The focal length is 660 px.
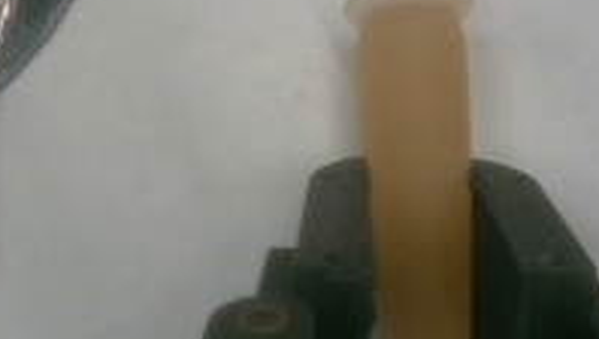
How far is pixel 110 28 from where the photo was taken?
0.408 ft

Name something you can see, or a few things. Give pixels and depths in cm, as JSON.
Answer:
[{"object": "beige tube", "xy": [415, 201], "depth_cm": 8.3}]

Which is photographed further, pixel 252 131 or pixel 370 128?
pixel 252 131

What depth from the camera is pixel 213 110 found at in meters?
0.120

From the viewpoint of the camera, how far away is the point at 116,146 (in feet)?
0.395

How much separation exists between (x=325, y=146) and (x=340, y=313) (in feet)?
0.172

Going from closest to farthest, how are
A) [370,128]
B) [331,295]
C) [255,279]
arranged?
[331,295]
[370,128]
[255,279]

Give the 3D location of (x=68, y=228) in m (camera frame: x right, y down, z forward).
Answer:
(-0.040, 0.010, 0.119)

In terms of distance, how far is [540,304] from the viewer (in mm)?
67

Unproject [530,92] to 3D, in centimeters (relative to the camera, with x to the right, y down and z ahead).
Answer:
(4.2, -1.4, 11.5)

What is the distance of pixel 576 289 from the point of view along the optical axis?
67 mm

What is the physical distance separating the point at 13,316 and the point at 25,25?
5.1 centimetres

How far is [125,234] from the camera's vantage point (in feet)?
0.386

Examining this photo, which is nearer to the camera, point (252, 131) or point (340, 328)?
point (340, 328)

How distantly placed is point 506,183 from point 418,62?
0.77 inches

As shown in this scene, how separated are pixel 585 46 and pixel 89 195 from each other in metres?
0.093

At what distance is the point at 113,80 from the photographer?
123 millimetres

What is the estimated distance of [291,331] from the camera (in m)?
0.064
